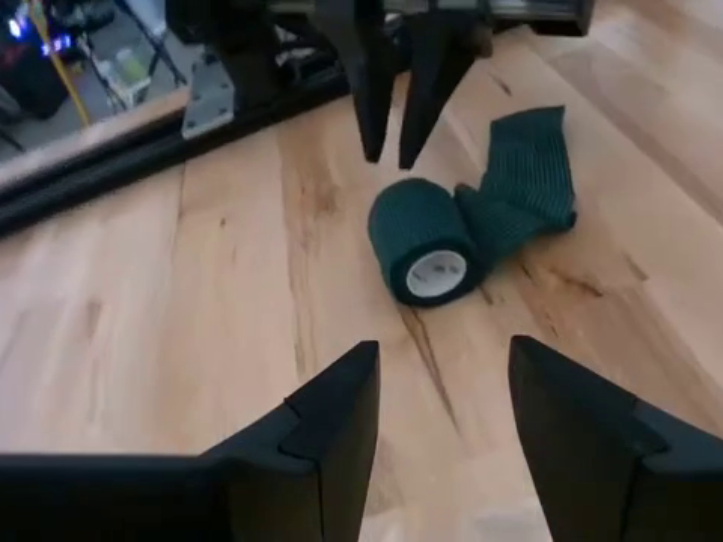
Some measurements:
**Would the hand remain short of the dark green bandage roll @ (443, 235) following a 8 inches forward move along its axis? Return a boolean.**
false

